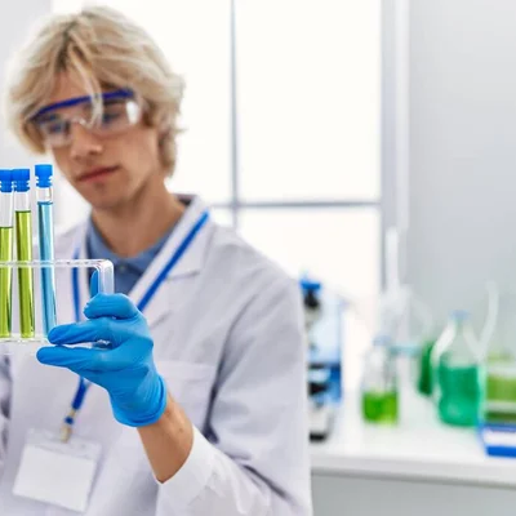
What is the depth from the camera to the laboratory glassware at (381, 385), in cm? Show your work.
Opposite edges: (377, 336), (383, 423)
Real span parallel to the image plane ≈ 20.6 cm
Span in the image = √((383 - 377)² + (423 - 336)²) = 87 px
Focal length ≈ 760 px
Distance from the camera = focal length × real span / span in the image = 760 × 20.6 / 87 = 180.0 cm
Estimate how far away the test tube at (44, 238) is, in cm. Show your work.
Opposite edges: (43, 163), (47, 331)
Real span parallel to the image plane ≈ 16.8 cm
Span in the image = √((47 - 43)² + (331 - 163)²) = 168 px
Distance from the camera = focal length × real span / span in the image = 760 × 16.8 / 168 = 76.0 cm
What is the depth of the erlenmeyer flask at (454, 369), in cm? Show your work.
Opposite edges: (455, 310), (464, 426)
Real span parallel to the image plane ≈ 26.3 cm
Span in the image = √((464 - 455)² + (426 - 310)²) = 116 px
Distance from the camera = focal length × real span / span in the image = 760 × 26.3 / 116 = 172.3 cm
